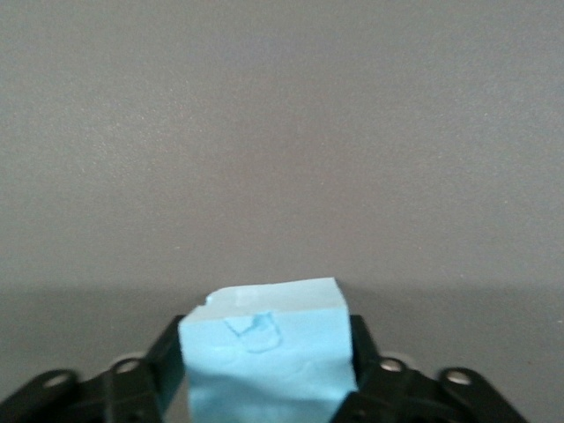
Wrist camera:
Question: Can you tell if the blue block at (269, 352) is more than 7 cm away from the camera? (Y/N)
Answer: Y

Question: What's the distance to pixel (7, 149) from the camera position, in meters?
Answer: approximately 0.182 m

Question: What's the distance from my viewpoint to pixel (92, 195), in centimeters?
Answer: approximately 18.1 cm

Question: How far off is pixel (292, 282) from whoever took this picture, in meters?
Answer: approximately 0.180 m

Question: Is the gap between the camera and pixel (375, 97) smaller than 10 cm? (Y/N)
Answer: N

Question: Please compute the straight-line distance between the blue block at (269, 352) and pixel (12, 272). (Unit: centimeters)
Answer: approximately 15.4 cm

